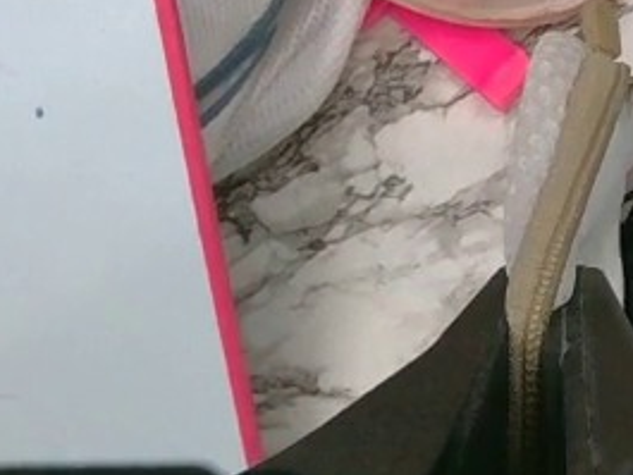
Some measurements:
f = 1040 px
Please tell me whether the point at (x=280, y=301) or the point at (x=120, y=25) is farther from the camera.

the point at (x=280, y=301)

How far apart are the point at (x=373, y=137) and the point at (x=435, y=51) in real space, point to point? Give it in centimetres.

4.6 cm

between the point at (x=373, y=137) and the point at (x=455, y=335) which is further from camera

the point at (x=373, y=137)

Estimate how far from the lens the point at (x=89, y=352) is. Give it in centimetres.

40.7 cm

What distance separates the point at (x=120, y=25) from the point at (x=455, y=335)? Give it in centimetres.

26.5 cm

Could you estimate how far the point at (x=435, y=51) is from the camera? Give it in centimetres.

43.4 cm

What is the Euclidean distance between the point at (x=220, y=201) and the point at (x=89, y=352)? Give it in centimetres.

9.3 cm

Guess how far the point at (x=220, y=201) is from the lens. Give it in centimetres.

47.1 cm

